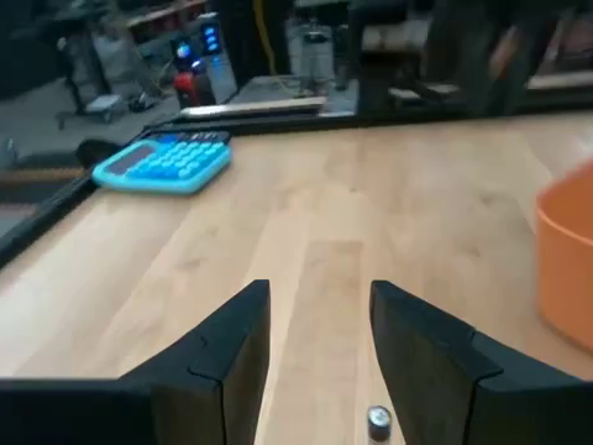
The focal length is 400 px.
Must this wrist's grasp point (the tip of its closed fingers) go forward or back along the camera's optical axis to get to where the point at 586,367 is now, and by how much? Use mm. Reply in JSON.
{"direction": "forward", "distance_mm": 115}

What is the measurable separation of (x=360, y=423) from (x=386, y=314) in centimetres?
14.9

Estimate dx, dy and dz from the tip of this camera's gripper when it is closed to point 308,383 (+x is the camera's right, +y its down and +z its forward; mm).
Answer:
(-2, 77, 129)

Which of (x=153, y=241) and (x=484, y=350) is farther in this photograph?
(x=153, y=241)

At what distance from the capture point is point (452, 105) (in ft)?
1.85

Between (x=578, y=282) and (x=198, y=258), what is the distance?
28.3cm

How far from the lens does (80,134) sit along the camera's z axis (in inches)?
147.34

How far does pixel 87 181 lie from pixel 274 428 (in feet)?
1.40

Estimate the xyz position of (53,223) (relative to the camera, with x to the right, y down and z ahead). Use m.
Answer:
(-0.278, 0.001, 0.452)

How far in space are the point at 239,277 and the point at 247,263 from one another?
1.9 centimetres

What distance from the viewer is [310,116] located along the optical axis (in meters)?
0.61

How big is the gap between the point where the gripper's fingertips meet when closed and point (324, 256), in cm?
23.4

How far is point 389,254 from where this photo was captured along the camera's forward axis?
1.101 ft

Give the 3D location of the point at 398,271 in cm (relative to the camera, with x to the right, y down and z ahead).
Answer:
(8.0, 3.8, 31.4)

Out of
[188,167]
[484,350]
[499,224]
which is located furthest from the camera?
[188,167]

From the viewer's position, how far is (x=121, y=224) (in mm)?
435

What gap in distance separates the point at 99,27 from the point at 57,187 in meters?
2.35

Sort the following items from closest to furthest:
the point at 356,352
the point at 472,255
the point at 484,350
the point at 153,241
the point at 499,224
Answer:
the point at 484,350 → the point at 356,352 → the point at 472,255 → the point at 499,224 → the point at 153,241

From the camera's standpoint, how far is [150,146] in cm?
56.3

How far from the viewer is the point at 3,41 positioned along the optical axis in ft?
11.39

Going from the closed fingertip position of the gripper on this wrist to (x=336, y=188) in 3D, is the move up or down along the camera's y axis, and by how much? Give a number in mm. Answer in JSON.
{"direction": "up", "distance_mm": 58}

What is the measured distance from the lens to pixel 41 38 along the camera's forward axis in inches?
147.17

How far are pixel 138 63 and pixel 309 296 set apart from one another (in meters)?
5.08

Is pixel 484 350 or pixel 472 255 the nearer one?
pixel 484 350

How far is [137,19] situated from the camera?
452.9 cm

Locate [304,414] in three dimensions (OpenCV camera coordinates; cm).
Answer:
(0.4, 10.7, 22.2)

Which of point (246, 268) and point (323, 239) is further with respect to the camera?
point (323, 239)
